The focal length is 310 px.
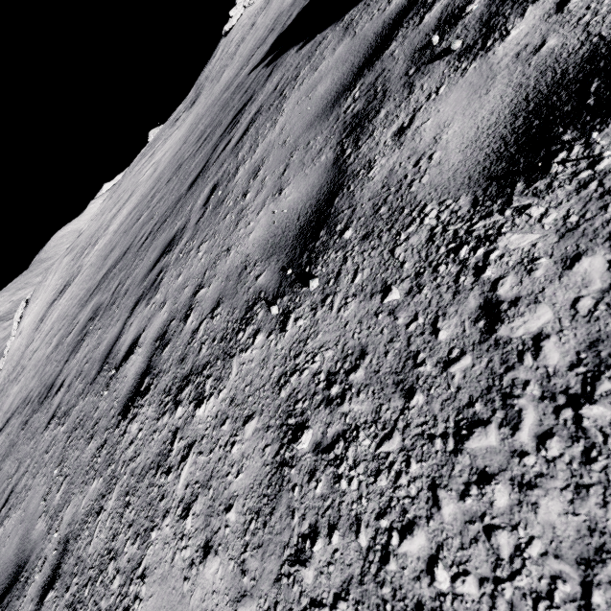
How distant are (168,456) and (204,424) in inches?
14.9

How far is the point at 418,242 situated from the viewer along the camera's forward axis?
3.84 ft

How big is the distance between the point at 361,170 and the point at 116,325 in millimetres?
4893

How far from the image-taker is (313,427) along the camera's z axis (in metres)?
1.14

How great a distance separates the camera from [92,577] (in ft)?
5.97

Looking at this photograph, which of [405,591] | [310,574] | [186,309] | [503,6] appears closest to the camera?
[405,591]

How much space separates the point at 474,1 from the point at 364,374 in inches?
82.3

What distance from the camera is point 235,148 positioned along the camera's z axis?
15.6ft

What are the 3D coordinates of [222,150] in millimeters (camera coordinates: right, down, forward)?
(-1595, -2971, 5865)

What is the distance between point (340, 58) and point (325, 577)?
145 inches

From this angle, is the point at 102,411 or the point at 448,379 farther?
the point at 102,411

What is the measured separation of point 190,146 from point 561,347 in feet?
46.0

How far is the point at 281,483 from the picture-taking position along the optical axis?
112 centimetres

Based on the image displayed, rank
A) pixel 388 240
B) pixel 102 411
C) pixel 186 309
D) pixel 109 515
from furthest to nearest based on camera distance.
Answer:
pixel 102 411, pixel 186 309, pixel 109 515, pixel 388 240

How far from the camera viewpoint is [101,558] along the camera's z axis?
6.07ft

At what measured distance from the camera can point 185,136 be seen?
16.8m

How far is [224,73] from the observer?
1947 cm

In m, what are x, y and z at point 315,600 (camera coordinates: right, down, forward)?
(0.03, 0.82, 0.85)

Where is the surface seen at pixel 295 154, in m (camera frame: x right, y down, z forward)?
(-0.08, -1.26, 2.57)

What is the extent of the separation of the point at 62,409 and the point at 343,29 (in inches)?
255

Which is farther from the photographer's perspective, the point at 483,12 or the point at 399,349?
the point at 483,12

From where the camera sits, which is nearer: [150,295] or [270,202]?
[270,202]

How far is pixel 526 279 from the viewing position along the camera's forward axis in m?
0.83
